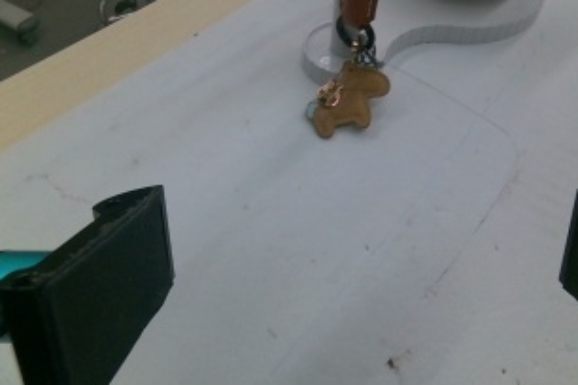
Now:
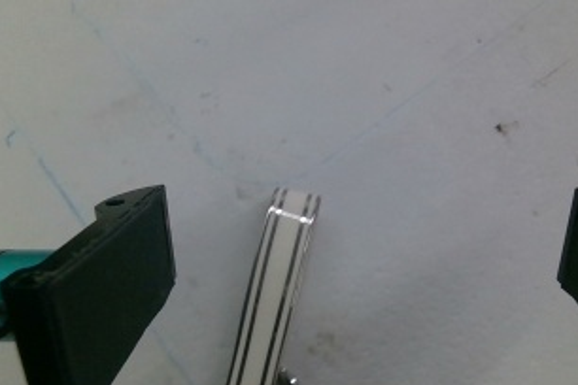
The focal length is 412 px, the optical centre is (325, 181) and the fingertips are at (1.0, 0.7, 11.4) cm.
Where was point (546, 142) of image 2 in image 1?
[441, 371]
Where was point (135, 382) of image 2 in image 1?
out of view
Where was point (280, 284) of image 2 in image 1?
out of view
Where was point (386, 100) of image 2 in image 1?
[270, 353]
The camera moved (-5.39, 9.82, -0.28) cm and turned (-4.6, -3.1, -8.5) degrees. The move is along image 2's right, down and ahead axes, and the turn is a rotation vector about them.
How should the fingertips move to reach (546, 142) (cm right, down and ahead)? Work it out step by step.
Match in image 1: (441, 371)
Lens distortion: small
Corrected for the turn = (441, 371) rotated by (4.6, 3.1, 8.5) degrees = (434, 351)
Parallax in y = 351 - 142 = 209 px
Pixels from centre = 351 - 181 = 170 px
Depth = (focal length · move down - pixels from centre · move ahead) / parallax = (412 · 9.82 - 170 · (-0.28)) / 209 = (4045.84 - (-47.6)) / 209 = 4093.44 / 209 = 19.6 cm
Right of the camera = (x - centre x) · depth / focal length = (546 - 325) · 19.6 / 412 = 10.5 cm
Down from the camera = (y - centre y) · depth / focal length = (142 - 181) · 19.6 / 412 = -1.9 cm
From the fingertips = (right, down, depth) - fingertips = (10.5, -1.9, 19.6) - (1.0, 0.7, 11.4) = (9.5, -2.6, 8.2) cm
Is that point where the fingertips would close? no
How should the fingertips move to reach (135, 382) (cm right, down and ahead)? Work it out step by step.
Match in image 1: out of view, so can't triangulate
Depth by eye ≈ 13.5 cm
Right of the camera = (x - centre x) · depth / focal length = (135 - 325) · 13.5 / 412 = -6.2 cm
Down from the camera = (y - centre y) · depth / focal length = (382 - 181) · 13.5 / 412 = 6.6 cm
From the fingertips = (right, down, depth) - fingertips = (-6.2, 6.6, 13.5) - (1.0, 0.7, 11.4) = (-7.2, 5.9, 2.1) cm
Is that point where the fingertips would close? no
